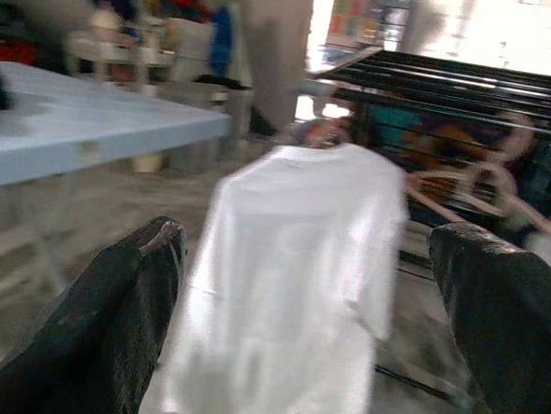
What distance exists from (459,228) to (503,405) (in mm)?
38

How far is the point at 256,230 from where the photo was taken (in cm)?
55.8

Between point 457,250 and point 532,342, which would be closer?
point 532,342

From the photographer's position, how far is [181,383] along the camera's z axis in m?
0.608

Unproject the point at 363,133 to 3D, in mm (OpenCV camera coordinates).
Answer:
(174, -144, 741)

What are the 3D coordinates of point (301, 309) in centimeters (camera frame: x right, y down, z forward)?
(4.4, 17.7, 64.9)

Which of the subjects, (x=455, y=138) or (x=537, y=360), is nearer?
(x=537, y=360)

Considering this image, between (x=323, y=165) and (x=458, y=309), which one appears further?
(x=323, y=165)

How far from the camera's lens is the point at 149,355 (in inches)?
3.13

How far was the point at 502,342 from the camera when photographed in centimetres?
7.3

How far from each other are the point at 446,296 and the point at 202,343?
54.7cm

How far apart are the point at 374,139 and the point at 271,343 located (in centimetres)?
43.8

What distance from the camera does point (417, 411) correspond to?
3.129 feet

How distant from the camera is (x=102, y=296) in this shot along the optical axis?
0.206 ft

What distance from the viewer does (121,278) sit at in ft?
0.221

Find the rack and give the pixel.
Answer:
(463, 81)

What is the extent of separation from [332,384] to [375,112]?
0.554 meters

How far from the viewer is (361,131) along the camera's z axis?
0.740 metres
